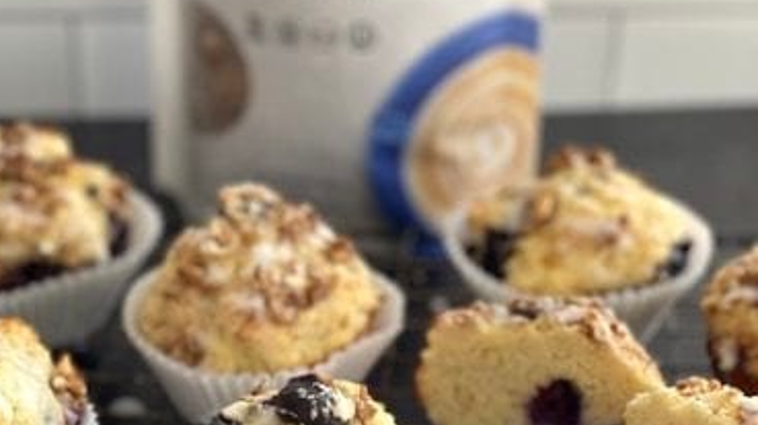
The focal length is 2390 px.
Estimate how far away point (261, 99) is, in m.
0.68
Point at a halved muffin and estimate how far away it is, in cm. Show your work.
Location: (535, 387)
Edge pixels: (418, 372), (660, 387)
Span in the image = √((660 - 418)² + (387 - 372)²) = 242 px
True span ≈ 5.8 cm
Distance from the camera = focal length · true span / span in the image = 2390 · 5.8 / 242 = 57.3 cm
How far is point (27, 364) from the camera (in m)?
0.55
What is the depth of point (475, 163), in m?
0.68
